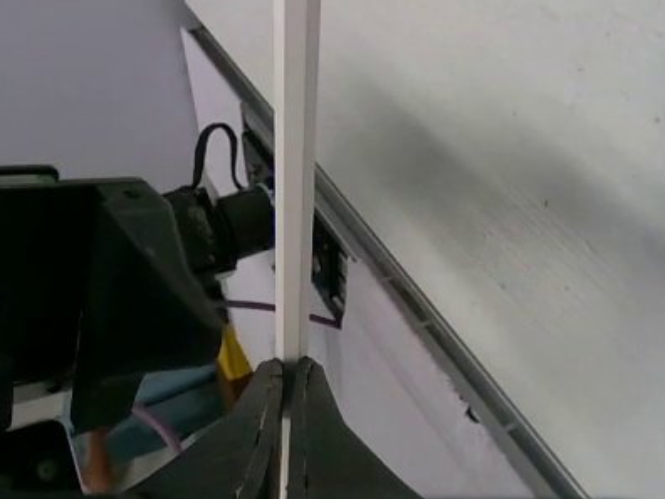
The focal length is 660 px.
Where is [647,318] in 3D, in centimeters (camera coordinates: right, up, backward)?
(12.3, -2.7, -25.7)

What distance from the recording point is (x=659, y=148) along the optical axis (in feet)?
0.75

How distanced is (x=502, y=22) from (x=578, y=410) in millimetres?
183

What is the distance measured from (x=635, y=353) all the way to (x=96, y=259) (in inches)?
8.39

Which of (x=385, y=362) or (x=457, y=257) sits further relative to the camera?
(x=385, y=362)

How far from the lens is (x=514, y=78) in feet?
0.94

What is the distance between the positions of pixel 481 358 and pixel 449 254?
0.215ft

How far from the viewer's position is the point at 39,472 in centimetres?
26.4

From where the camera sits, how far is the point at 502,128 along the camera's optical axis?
30.6 cm

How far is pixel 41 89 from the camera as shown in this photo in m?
0.78

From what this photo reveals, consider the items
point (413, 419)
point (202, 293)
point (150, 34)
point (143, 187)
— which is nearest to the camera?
point (202, 293)

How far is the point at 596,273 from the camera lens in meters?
0.28

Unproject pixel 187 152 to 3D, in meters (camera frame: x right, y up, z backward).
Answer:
(-0.202, 0.135, -0.926)

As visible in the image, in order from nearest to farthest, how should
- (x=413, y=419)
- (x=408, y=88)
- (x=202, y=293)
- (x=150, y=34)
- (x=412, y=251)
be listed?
(x=202, y=293) < (x=408, y=88) < (x=412, y=251) < (x=413, y=419) < (x=150, y=34)

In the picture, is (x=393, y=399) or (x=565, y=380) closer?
(x=565, y=380)

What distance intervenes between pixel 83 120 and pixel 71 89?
4.3cm

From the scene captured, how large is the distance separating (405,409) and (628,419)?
10.27 inches

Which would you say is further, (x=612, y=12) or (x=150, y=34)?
(x=150, y=34)

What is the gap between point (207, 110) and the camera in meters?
0.81

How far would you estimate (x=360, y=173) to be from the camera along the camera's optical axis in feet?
1.53

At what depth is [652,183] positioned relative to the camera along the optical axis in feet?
0.78

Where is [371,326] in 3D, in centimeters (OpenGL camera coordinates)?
(3.2, -6.4, -53.7)

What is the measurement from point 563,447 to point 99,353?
0.24 meters
